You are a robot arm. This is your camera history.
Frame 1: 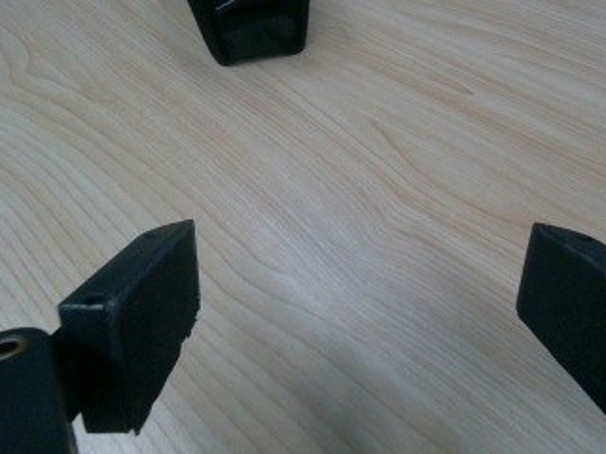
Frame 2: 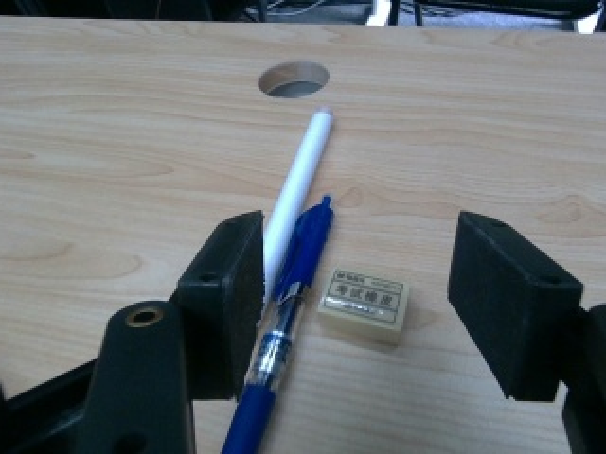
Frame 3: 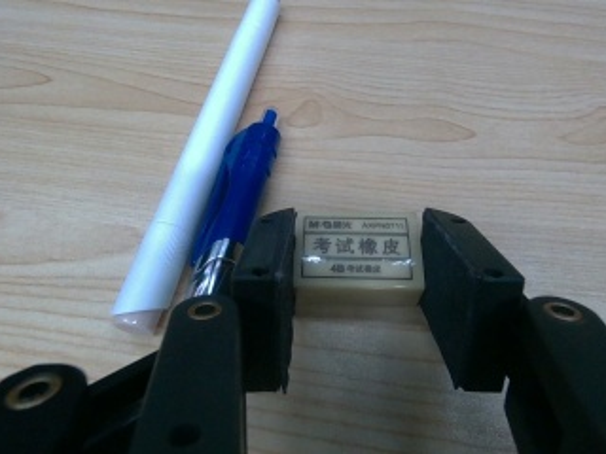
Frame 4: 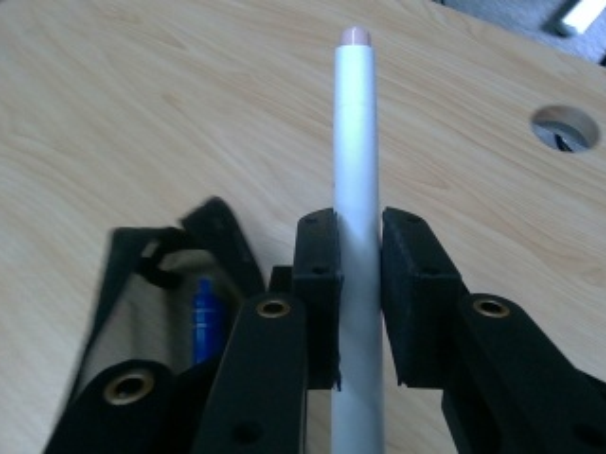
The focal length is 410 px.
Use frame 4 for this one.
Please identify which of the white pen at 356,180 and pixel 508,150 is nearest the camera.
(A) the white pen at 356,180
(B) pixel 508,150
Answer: A
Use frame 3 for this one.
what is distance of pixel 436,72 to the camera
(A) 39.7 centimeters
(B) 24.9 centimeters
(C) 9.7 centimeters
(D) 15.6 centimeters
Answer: D
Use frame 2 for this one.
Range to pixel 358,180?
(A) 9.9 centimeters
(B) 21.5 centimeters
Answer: B
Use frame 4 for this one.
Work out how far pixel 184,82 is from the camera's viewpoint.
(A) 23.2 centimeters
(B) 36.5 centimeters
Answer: B
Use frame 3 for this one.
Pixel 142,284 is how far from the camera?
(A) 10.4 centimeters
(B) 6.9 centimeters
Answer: A
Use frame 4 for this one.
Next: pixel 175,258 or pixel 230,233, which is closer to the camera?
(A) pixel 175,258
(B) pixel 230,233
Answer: B
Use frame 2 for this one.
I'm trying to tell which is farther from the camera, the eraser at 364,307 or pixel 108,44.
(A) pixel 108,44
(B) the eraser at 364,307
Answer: A
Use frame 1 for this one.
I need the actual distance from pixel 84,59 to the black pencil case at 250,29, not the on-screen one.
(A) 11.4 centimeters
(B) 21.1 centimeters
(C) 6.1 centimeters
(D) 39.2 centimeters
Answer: A
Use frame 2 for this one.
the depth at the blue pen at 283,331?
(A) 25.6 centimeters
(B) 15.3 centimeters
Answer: B
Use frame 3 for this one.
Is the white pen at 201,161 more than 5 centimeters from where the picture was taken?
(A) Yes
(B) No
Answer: A
